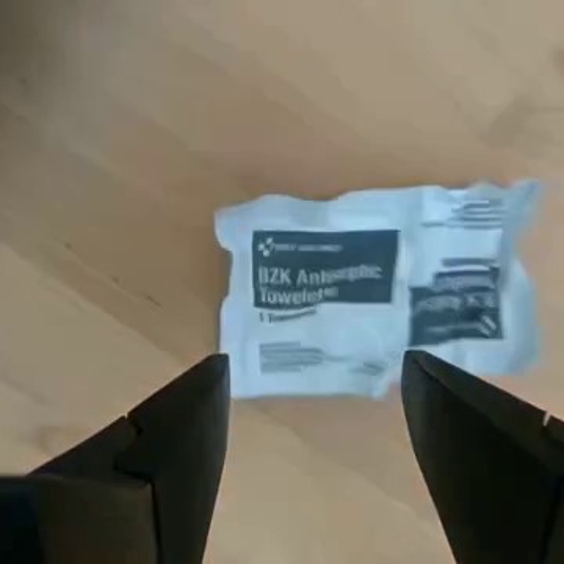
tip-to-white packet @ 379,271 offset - Right 1 inch, up 0 inches, forward 1 inch
